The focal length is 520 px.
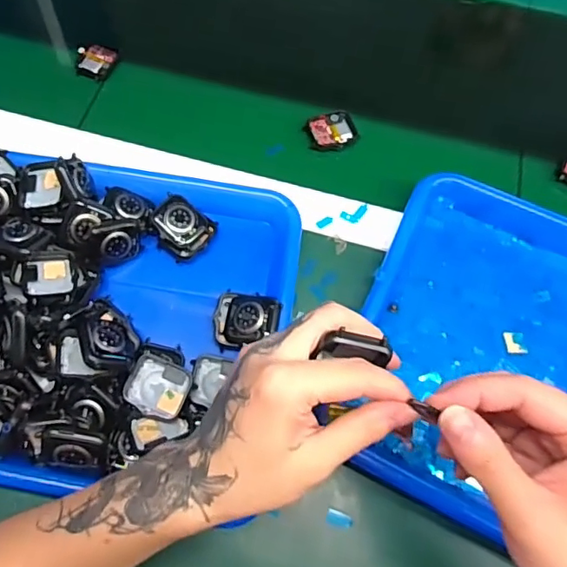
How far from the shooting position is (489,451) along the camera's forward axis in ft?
0.846

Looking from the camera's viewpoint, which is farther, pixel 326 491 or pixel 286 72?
pixel 286 72

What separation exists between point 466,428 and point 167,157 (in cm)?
57.4

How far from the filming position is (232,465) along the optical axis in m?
0.266

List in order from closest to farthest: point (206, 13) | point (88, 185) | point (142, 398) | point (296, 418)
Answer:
1. point (296, 418)
2. point (142, 398)
3. point (88, 185)
4. point (206, 13)

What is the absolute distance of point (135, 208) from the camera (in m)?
0.415

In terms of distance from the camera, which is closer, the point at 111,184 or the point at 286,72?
the point at 111,184

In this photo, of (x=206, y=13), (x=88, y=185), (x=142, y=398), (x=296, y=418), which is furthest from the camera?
(x=206, y=13)

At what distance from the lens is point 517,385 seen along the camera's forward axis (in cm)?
26.8

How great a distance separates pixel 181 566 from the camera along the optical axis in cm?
34.7

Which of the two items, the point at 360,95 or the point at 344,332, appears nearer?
the point at 344,332

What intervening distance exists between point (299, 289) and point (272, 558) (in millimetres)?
189

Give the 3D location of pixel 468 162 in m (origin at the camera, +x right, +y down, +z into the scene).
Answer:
(0.222, -0.150, 0.657)

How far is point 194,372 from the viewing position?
0.381m

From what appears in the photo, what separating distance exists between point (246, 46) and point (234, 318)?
0.432m

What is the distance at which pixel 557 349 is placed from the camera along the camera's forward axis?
43.0 centimetres

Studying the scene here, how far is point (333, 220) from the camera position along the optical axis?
45.7 cm

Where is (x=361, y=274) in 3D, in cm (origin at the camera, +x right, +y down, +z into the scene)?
(6.1, -0.8, 43.6)

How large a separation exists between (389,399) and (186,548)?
0.593 ft

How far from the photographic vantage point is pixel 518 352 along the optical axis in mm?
425

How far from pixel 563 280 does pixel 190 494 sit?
34.5 cm

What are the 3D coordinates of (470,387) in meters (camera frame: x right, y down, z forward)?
(0.089, 0.049, 0.271)

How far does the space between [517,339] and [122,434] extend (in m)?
0.302
